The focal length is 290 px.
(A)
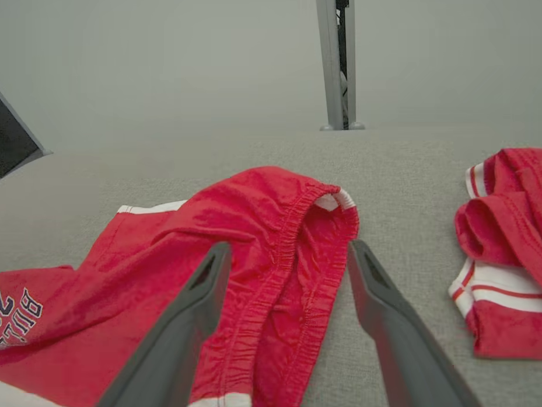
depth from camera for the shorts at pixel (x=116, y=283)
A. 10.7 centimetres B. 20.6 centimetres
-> B. 20.6 centimetres
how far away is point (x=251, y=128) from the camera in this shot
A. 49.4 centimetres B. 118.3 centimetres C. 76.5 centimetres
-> C. 76.5 centimetres
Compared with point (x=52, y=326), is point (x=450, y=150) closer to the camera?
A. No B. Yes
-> A. No
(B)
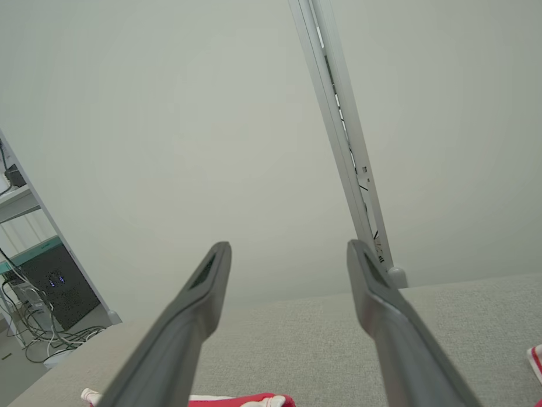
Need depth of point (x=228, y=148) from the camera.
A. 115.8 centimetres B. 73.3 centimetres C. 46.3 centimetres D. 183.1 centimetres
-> B. 73.3 centimetres
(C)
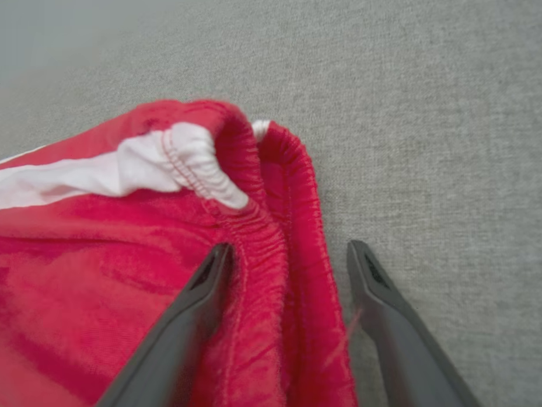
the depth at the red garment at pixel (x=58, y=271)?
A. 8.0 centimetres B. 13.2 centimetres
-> B. 13.2 centimetres
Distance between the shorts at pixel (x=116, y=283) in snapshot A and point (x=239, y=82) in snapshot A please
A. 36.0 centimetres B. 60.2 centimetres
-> B. 60.2 centimetres
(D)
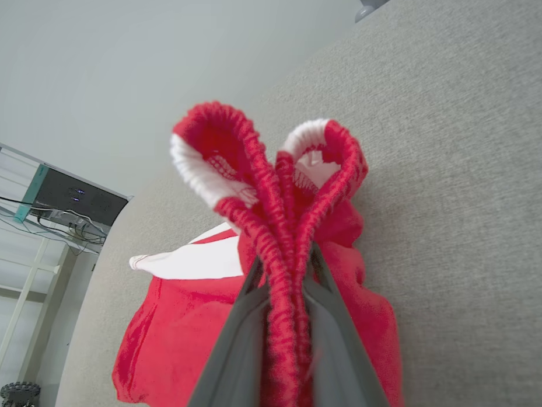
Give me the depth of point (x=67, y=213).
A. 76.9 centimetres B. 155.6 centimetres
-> B. 155.6 centimetres
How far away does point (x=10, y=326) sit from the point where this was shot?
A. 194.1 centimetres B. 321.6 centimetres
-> A. 194.1 centimetres
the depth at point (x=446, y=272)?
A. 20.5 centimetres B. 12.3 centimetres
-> B. 12.3 centimetres
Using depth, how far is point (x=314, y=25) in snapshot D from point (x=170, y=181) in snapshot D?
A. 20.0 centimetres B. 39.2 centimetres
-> B. 39.2 centimetres
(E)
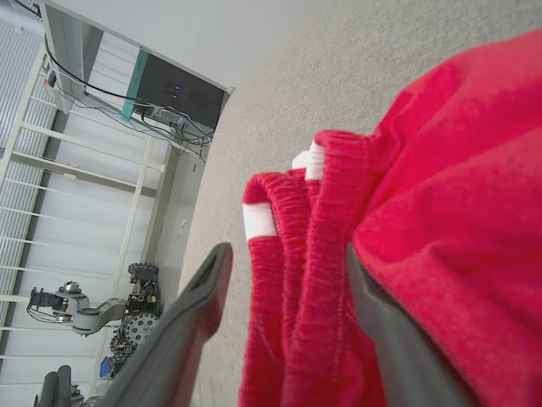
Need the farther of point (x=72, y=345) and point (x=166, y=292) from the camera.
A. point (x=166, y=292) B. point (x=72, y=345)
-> B. point (x=72, y=345)
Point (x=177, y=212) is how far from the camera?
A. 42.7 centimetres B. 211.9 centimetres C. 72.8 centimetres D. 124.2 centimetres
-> B. 211.9 centimetres
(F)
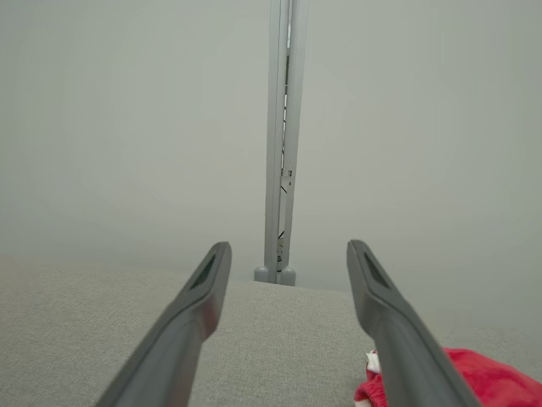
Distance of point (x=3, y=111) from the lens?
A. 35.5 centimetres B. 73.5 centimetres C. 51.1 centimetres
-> B. 73.5 centimetres
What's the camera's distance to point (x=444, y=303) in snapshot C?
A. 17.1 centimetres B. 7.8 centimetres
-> B. 7.8 centimetres
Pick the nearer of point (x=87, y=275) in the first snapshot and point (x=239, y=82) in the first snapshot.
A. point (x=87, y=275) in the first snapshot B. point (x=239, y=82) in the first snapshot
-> A. point (x=87, y=275) in the first snapshot
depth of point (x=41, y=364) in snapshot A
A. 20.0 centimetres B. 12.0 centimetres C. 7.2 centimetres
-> A. 20.0 centimetres
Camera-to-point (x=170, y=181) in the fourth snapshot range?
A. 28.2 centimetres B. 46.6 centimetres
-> B. 46.6 centimetres
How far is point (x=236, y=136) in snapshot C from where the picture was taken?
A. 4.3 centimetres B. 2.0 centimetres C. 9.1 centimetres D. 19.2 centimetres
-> C. 9.1 centimetres
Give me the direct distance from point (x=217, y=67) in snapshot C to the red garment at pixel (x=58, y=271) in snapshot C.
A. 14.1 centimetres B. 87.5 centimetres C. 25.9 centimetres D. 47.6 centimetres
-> A. 14.1 centimetres
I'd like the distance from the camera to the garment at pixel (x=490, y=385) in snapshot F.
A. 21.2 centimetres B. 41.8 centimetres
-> A. 21.2 centimetres
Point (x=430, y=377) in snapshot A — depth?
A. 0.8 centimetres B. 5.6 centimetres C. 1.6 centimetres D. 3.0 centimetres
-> B. 5.6 centimetres
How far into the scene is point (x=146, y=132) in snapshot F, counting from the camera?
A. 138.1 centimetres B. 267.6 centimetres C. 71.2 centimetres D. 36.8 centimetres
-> C. 71.2 centimetres
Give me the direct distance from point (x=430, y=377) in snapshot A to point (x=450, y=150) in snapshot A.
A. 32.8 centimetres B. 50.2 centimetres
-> A. 32.8 centimetres
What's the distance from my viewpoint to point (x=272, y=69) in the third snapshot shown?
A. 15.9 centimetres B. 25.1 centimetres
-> A. 15.9 centimetres
